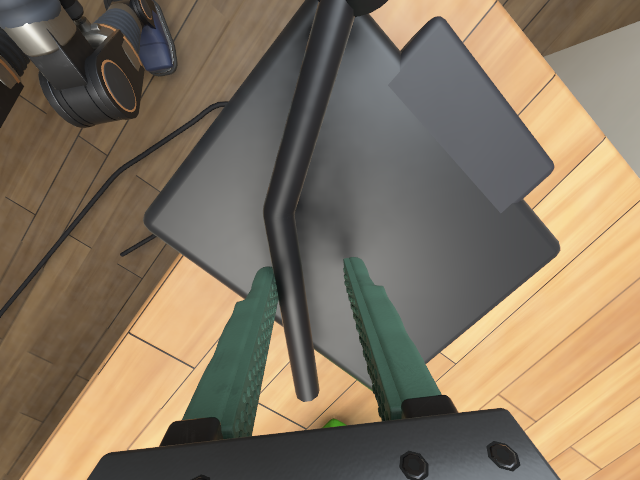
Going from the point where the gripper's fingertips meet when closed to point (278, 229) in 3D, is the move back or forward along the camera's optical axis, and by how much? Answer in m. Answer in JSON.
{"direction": "back", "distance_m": 0.029}

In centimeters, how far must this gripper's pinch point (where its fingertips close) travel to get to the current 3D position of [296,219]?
3.6

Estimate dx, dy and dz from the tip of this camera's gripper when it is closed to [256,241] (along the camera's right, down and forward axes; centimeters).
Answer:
(-3.5, -2.0, 1.2)

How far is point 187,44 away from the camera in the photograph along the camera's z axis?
841 mm

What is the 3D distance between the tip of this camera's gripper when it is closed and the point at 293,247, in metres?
0.030

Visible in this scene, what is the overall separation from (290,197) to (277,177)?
11 millimetres

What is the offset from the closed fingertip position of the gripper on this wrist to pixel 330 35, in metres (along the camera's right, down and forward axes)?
(0.009, -0.103, -0.054)

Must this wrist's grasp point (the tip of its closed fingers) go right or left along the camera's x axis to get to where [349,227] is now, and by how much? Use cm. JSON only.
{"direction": "right", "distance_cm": 2.4}

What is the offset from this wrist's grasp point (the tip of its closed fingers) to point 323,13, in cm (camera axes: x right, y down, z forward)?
(0.7, -11.1, -5.5)

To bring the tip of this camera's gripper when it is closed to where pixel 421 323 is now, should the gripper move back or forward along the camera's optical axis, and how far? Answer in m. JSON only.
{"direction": "forward", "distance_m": 0.039}

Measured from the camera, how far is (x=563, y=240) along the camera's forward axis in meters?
0.290

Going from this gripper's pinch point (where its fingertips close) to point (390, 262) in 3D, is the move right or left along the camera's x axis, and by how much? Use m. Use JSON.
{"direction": "right", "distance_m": 0.053}

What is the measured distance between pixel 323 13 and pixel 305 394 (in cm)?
19.7

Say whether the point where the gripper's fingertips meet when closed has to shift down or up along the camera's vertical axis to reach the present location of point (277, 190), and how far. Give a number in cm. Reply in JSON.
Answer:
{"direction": "up", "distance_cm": 4.4}

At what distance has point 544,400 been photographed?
36.0 cm

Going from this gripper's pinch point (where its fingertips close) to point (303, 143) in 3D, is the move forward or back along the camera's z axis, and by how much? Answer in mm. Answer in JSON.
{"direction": "back", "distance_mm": 41}

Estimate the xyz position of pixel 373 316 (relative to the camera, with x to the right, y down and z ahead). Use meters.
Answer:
(0.020, 0.029, 0.105)

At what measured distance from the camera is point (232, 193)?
16.9 cm

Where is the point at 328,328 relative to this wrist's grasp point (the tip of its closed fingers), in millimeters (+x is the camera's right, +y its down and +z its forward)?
(11, 43, 36)
